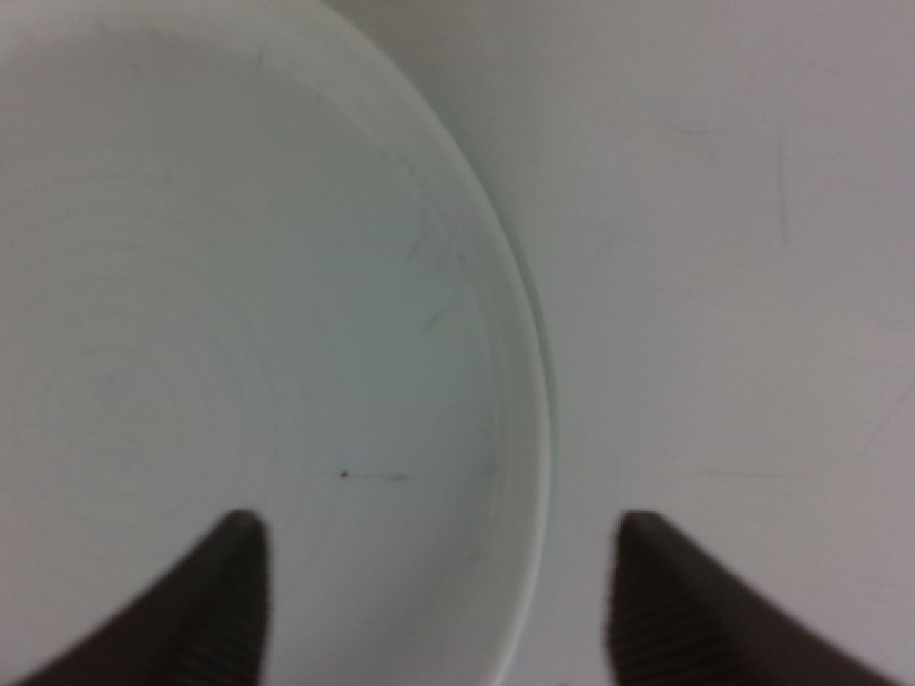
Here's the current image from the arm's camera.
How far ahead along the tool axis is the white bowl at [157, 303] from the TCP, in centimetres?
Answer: 7.5
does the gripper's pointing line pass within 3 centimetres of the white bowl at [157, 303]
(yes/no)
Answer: No.
